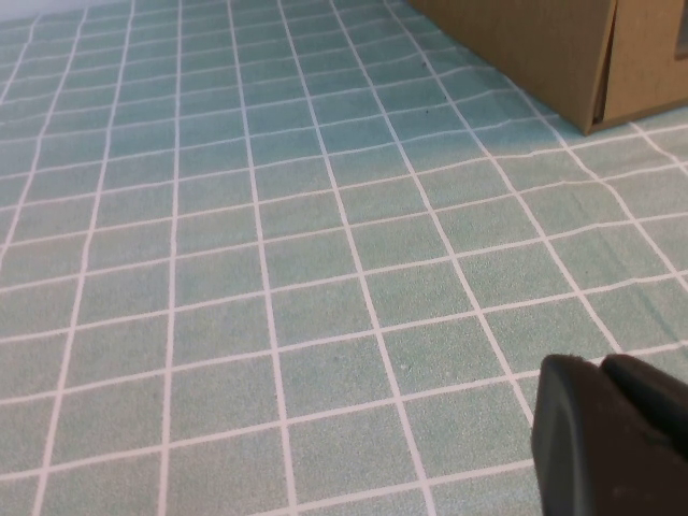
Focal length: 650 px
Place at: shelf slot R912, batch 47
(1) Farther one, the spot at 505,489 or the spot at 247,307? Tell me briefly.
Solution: That would be the spot at 247,307.
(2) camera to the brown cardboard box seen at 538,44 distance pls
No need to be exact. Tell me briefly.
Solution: Close to 41 cm.
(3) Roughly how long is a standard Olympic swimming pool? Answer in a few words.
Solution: 50 metres
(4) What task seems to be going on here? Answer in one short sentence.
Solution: No clear task can be made out, as the gripper is just over a mostly empty surface.
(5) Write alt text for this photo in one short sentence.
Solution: A pale green surface with a grid of white lines, with a brown object at the top right and a dark gripper at the bottom right.
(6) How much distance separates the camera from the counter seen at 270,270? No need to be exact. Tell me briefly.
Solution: It's about 32 cm away.
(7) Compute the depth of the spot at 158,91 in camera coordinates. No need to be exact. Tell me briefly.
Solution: 48 cm or so.
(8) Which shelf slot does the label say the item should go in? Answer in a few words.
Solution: Shelf slot R912
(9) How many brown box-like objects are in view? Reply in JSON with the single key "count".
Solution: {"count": 1}
